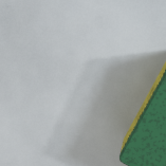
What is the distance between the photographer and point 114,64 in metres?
0.199

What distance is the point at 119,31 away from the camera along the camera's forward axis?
195 millimetres

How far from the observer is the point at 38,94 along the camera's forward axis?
0.700 feet

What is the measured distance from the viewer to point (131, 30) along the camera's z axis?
0.634 ft

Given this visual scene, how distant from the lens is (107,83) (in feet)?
0.664

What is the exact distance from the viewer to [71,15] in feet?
0.655
